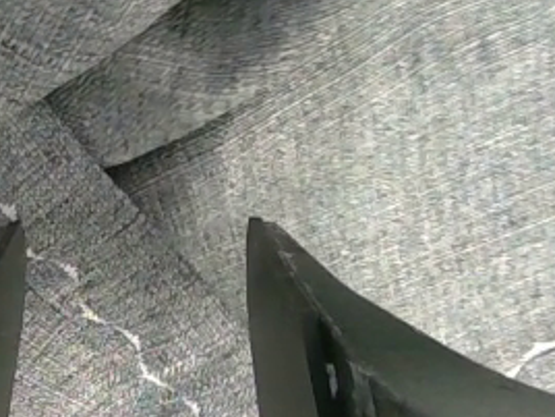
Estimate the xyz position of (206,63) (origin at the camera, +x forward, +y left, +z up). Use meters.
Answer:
(0.161, 0.014, 0.029)

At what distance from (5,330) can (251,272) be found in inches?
1.74

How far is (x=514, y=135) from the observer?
0.650 ft

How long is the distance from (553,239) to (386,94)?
0.07 metres

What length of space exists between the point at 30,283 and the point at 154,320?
0.100 feet

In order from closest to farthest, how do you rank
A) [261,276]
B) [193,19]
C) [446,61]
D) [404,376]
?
[404,376] < [261,276] < [193,19] < [446,61]

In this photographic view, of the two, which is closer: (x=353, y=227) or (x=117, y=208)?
(x=117, y=208)

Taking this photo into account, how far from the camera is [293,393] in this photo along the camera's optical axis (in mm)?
108

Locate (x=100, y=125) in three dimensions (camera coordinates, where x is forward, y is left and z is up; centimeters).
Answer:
(15.9, 3.5, 1.7)

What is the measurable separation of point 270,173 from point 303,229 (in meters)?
0.02

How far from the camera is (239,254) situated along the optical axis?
186 mm

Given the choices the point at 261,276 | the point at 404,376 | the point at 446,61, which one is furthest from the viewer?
the point at 446,61

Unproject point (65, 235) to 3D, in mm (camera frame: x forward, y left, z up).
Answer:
(167, 45, -6)

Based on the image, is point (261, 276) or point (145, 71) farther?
point (145, 71)

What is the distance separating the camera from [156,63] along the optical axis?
158 mm

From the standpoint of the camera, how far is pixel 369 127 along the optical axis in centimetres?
18.3

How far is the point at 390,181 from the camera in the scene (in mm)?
191

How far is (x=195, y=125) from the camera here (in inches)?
6.57

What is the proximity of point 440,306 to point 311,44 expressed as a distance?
0.267 feet

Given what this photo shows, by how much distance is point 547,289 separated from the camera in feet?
0.74

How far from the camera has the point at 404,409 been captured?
7.2 cm

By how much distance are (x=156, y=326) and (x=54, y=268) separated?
0.094 ft

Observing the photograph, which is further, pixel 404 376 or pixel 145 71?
pixel 145 71
